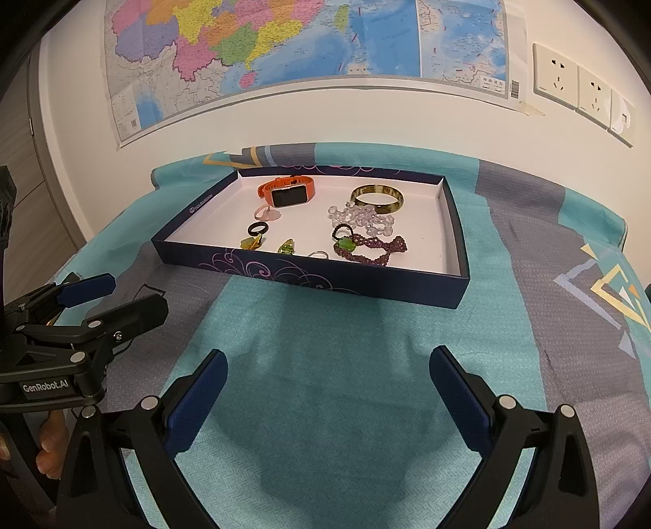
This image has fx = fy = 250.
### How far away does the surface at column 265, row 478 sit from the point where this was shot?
~97 mm

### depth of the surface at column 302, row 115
~334 mm

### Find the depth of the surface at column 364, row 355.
~148 mm

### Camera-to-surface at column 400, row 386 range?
~130 mm

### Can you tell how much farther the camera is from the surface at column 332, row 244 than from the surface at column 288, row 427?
~108 mm

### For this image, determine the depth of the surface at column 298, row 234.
~241 mm

